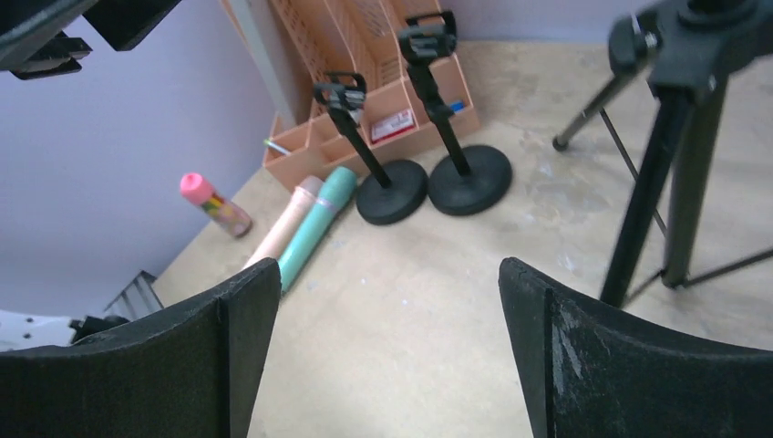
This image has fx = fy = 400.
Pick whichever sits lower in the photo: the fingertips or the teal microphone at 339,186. The fingertips.
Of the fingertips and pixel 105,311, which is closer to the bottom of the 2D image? Pixel 105,311.
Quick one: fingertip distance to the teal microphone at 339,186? About 45.0 cm.
